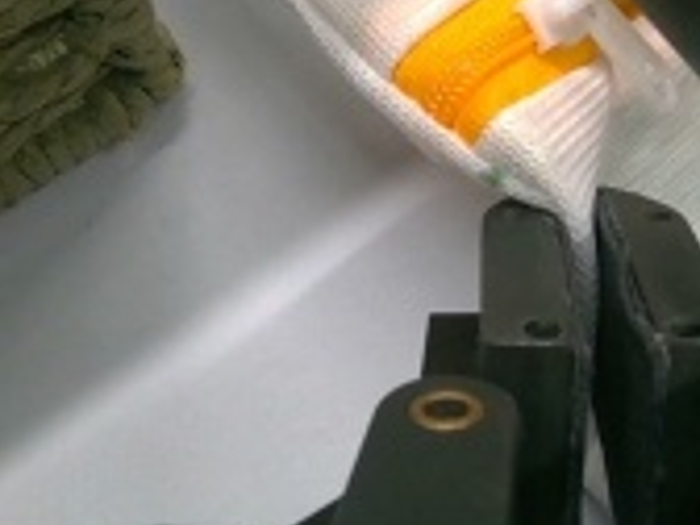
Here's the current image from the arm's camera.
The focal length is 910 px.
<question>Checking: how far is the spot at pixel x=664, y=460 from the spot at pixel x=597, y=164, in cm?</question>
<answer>3.6 centimeters</answer>
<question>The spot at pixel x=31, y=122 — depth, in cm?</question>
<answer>11.4 centimeters</answer>
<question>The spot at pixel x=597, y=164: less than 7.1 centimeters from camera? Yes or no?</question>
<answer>no</answer>
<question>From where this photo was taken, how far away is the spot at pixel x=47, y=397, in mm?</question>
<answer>116 millimeters</answer>
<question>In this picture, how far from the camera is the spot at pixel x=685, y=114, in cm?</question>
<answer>10.8 centimeters</answer>
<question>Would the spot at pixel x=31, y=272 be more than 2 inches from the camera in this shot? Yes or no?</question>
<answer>yes</answer>
